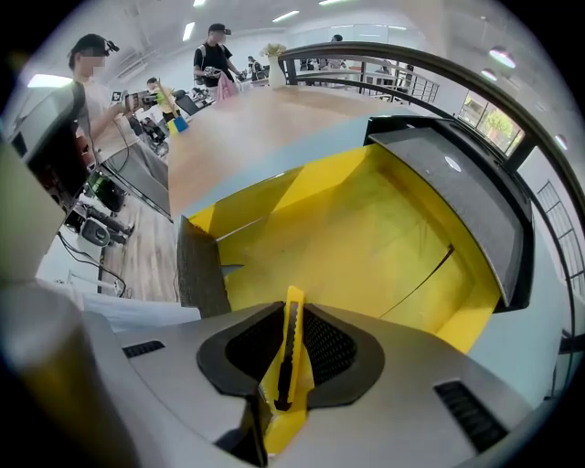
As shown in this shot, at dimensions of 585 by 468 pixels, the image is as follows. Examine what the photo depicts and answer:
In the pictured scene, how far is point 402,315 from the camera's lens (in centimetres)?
8.7

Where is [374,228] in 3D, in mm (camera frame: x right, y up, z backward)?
(80, 7, -125)

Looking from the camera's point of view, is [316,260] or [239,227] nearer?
[316,260]

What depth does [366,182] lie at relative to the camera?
5.85 inches

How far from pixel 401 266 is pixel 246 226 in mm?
159

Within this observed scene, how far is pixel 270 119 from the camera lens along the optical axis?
0.31 metres

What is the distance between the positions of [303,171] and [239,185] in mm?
116

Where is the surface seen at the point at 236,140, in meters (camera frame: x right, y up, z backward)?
(-0.135, 0.226, -0.276)

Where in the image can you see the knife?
(284, 360)

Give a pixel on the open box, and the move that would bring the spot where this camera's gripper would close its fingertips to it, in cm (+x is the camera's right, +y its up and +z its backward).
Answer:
(366, 239), offset (7.6, 5.0, -1.6)

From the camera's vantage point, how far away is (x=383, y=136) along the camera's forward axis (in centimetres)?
10.8

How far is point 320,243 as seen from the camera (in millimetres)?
128

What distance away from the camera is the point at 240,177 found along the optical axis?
200mm

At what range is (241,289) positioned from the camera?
0.388ft

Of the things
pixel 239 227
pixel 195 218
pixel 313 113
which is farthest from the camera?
pixel 313 113

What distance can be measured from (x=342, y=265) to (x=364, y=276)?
2.1 cm

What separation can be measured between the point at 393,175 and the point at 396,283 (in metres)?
0.13

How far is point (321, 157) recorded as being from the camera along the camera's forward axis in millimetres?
196

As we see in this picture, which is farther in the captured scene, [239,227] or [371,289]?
[239,227]
